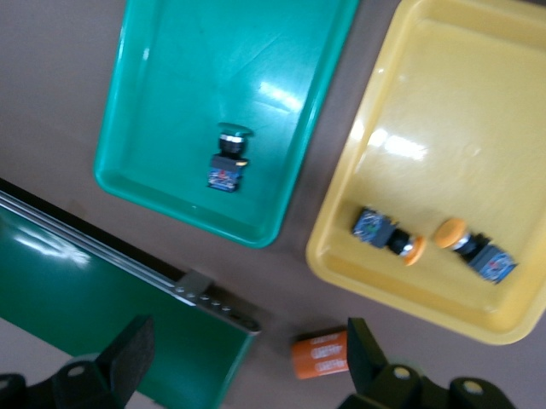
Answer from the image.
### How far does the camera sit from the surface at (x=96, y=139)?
Maybe 17.3 inches.

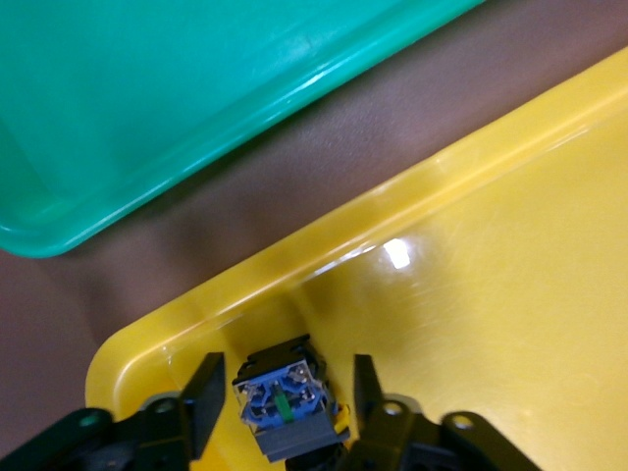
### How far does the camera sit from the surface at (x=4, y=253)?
Maybe 7.1 inches.

